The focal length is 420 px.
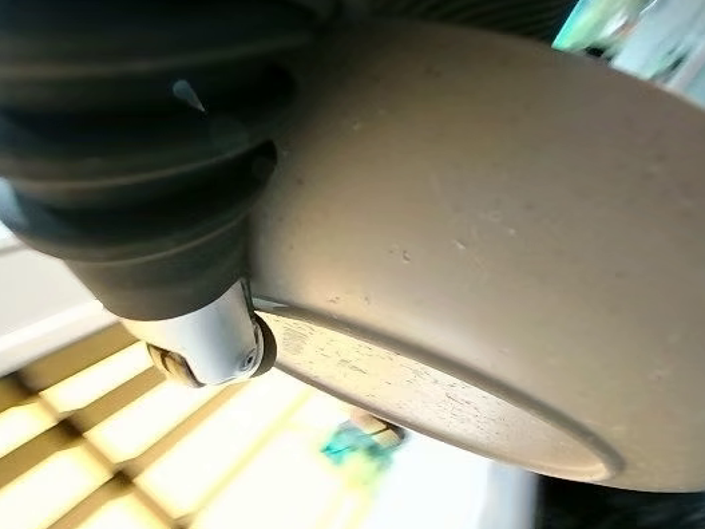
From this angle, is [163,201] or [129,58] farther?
[163,201]

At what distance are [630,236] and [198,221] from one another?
7.0 centimetres

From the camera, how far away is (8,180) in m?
0.063

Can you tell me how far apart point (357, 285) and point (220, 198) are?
0.104 feet

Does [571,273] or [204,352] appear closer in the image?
[571,273]

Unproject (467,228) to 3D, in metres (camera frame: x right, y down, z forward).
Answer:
(0.020, -0.006, 0.073)

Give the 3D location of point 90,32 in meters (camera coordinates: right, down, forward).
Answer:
(-0.030, -0.026, 0.048)

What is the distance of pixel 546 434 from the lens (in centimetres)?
12.8

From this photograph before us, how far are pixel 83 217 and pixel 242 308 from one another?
49mm

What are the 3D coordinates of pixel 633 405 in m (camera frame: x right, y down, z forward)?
(0.057, 0.029, 0.087)

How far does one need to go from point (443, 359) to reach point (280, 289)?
40mm

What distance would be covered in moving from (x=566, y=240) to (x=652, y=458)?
6.6 centimetres

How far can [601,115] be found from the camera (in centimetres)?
6.0

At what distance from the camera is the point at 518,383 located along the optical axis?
0.089 m

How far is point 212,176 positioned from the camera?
74 mm

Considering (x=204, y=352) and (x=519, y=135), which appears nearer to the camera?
(x=519, y=135)

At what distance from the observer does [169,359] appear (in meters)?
0.121

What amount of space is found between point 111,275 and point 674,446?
0.415ft

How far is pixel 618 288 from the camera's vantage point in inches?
2.84

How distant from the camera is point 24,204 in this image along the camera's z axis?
70 mm

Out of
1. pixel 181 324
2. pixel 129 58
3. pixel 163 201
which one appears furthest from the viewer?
pixel 181 324

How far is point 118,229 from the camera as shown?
7.1 centimetres

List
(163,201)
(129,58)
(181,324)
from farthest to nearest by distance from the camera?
(181,324)
(163,201)
(129,58)
